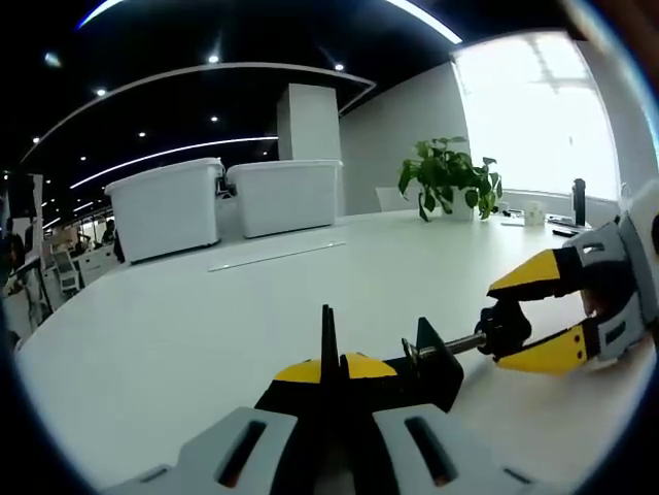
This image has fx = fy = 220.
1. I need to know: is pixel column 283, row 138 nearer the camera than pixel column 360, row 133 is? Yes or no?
Yes.
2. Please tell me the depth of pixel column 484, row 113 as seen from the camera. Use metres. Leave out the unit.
1.68
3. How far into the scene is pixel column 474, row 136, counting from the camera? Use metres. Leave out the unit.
1.91
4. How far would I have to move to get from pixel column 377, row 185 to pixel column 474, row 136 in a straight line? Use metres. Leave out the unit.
2.04
